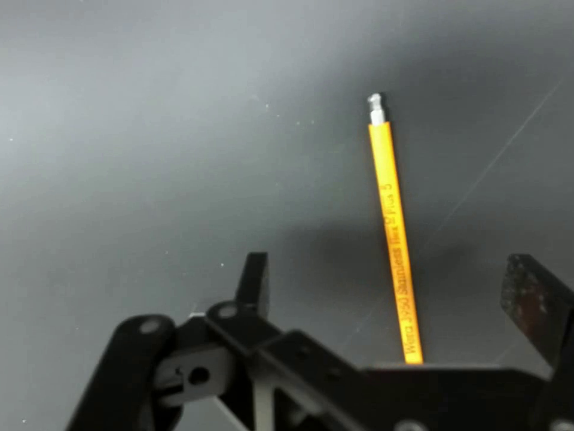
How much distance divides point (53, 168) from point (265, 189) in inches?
4.07

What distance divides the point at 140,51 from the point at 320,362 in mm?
154

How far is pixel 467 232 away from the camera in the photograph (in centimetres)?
18.3

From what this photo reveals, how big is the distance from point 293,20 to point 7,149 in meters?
0.149

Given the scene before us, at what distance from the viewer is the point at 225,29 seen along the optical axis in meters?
0.176

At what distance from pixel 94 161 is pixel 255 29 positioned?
96mm

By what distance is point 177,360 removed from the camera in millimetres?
109

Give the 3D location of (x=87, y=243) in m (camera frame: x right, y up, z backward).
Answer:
(-0.099, -0.014, -0.224)

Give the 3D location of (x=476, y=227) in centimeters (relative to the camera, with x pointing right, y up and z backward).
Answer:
(8.0, -0.5, -18.1)

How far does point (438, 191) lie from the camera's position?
17.9 cm

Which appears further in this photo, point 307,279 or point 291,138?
point 307,279

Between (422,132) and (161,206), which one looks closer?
(422,132)

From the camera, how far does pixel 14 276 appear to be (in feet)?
0.790

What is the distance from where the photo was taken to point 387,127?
0.562 ft

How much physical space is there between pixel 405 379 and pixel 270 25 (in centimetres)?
13.9

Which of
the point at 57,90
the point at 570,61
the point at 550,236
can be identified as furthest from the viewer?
the point at 57,90

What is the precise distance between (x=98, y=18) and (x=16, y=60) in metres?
0.045

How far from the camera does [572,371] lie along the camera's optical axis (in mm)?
83

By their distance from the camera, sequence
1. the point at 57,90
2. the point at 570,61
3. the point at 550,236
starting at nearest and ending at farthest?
the point at 570,61 → the point at 550,236 → the point at 57,90

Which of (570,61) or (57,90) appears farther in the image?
(57,90)

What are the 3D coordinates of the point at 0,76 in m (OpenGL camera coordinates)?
(-0.128, 0.062, -0.203)

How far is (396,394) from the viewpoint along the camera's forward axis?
79 mm

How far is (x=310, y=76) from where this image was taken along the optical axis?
175mm
